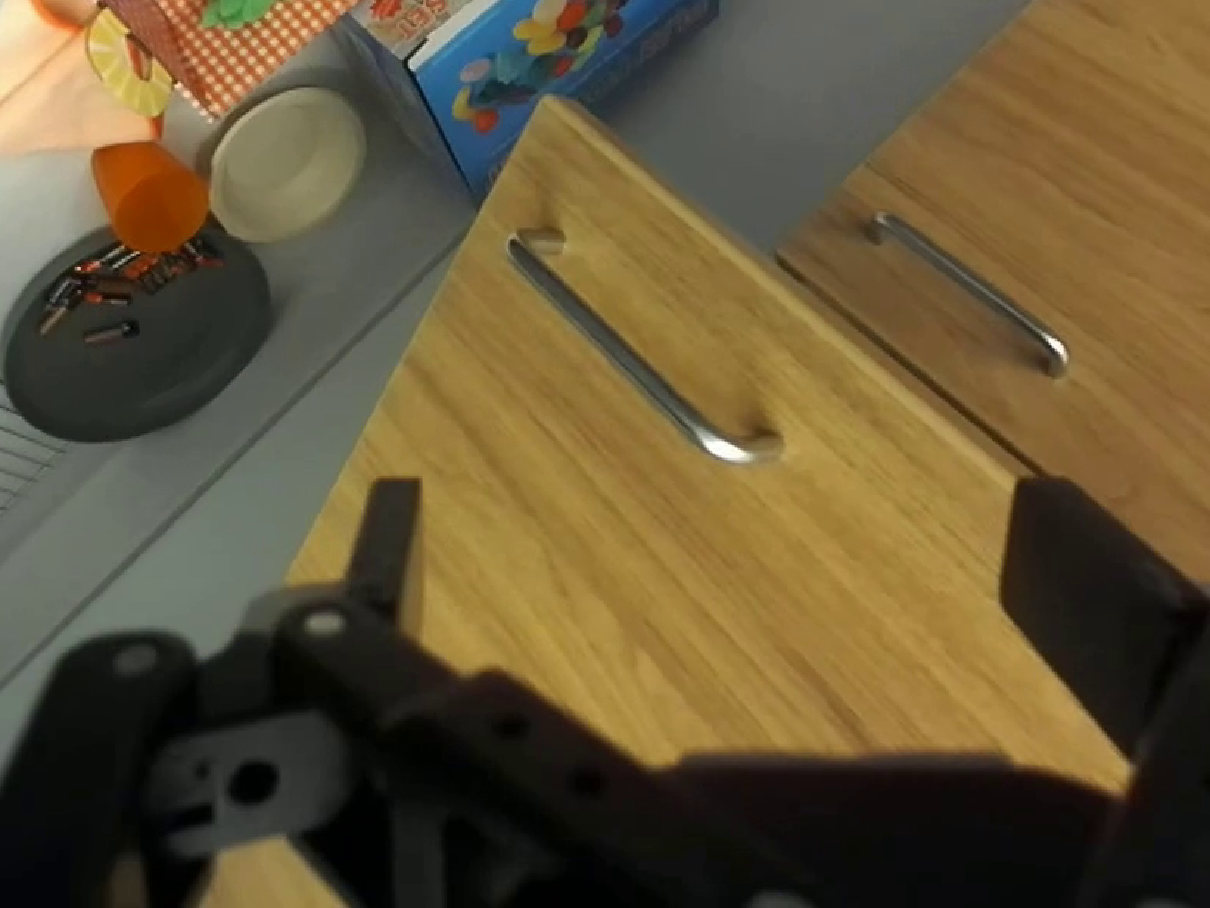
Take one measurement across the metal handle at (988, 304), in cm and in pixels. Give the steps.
Real size ≈ 10.6 cm
Edge pixels: (872, 217), (1067, 364)
Size in the image = √((1067 − 872)² + (364 − 217)²) = 244 px
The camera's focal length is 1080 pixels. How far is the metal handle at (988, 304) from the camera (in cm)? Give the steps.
Distance = focal length × real size / size in the image = 1080 × 10.6 / 244 = 46.9 cm
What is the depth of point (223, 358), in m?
1.053
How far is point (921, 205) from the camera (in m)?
0.521
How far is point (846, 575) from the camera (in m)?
0.320
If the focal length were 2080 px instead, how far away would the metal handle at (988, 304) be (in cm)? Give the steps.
Distance = focal length × real size / size in the image = 2080 × 10.6 / 244 = 90.4 cm
